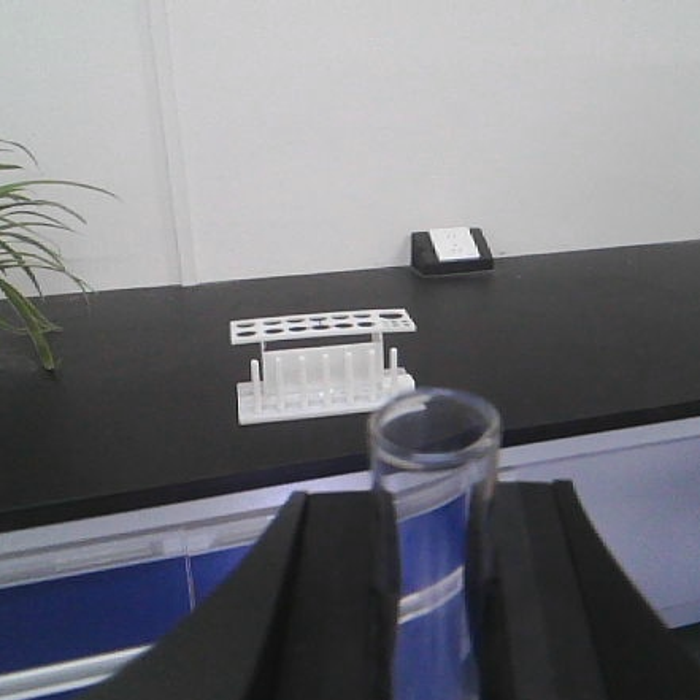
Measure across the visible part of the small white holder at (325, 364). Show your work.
Real span ≈ 12.8 cm
Endpoints: (320, 313), (331, 414)
Span in the image = √((331 − 320)² + (414 − 313)²) = 102 px
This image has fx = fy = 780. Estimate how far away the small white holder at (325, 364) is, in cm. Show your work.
Depth = focal length × real span / span in the image = 780 × 12.8 / 102 = 97.9 cm
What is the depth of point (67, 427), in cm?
90.7
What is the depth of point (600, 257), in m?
1.619
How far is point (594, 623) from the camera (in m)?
0.084
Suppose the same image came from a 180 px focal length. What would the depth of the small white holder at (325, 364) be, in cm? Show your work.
Depth = focal length × real span / span in the image = 180 × 12.8 / 102 = 22.6 cm
